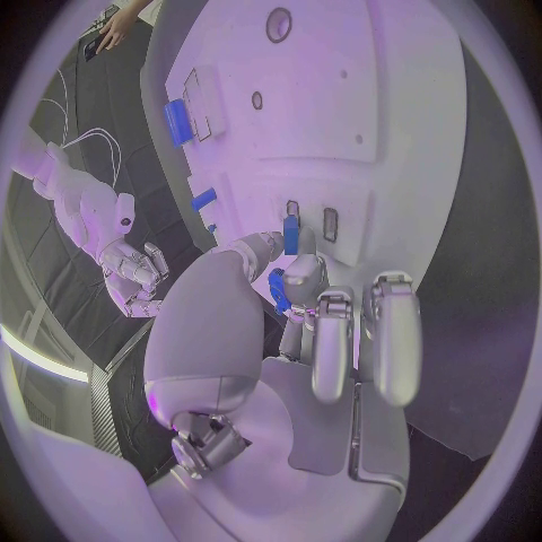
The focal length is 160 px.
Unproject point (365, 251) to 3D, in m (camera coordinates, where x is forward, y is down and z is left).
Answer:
(0.109, -0.014, -0.073)

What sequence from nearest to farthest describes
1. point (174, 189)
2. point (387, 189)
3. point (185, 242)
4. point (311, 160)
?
1. point (387, 189)
2. point (311, 160)
3. point (174, 189)
4. point (185, 242)

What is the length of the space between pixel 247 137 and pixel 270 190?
49 mm

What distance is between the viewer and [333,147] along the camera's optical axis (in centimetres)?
8.0

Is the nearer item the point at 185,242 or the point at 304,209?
the point at 304,209

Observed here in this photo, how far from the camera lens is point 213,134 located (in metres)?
0.138

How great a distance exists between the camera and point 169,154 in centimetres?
33.3

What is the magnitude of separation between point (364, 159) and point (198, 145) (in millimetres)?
250

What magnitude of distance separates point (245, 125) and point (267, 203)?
69 millimetres

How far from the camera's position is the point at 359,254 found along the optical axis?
10.9 centimetres

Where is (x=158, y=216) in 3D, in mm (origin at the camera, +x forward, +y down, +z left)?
(864, -319, 804)

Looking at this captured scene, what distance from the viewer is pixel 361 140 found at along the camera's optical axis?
67 mm

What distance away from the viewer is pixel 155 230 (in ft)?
2.885

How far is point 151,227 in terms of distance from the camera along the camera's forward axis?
850 mm

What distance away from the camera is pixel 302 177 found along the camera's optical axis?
0.113 meters

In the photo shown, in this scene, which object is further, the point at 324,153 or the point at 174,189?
the point at 174,189

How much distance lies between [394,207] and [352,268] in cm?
5.9

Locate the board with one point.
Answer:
[373, 102]
